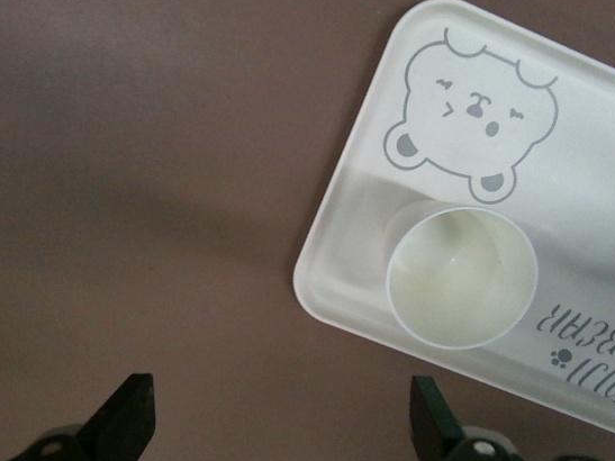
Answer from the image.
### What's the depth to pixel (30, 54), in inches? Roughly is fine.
11 inches

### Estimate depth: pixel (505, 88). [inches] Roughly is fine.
11 inches

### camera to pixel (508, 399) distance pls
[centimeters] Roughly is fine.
33 centimeters

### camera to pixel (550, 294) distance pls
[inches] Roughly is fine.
12 inches

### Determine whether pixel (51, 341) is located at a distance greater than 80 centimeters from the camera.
no

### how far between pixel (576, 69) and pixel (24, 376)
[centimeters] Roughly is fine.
45 centimeters

